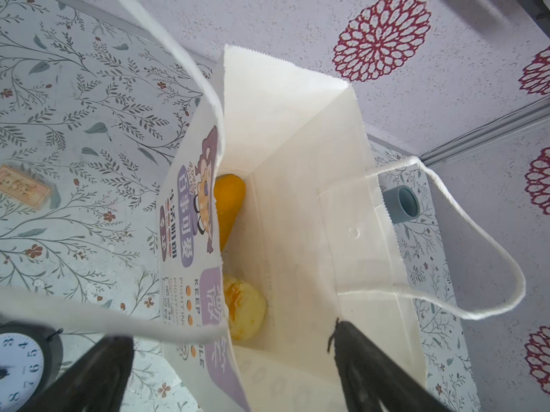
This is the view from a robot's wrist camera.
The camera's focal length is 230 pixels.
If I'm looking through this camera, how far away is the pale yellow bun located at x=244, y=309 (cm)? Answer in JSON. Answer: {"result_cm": 25.1}
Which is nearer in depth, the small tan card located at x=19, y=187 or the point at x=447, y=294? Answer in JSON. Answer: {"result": "small tan card located at x=19, y=187"}
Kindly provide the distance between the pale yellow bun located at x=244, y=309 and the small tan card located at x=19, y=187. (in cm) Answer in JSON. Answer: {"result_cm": 30.9}
